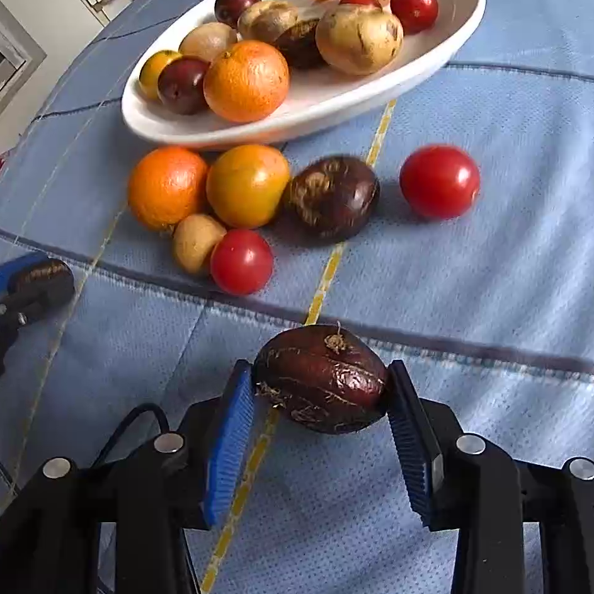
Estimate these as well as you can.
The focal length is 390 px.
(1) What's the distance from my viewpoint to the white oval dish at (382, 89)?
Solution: Roughly 15 cm from the viewpoint.
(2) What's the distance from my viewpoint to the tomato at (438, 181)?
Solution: Roughly 14 cm from the viewpoint.
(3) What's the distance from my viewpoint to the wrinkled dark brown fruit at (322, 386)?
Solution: Roughly 11 cm from the viewpoint.
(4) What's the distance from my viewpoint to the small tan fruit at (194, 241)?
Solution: Roughly 16 cm from the viewpoint.
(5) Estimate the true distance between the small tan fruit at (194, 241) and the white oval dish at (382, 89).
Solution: I'd say 10 cm.
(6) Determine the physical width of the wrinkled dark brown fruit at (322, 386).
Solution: 4 cm wide.
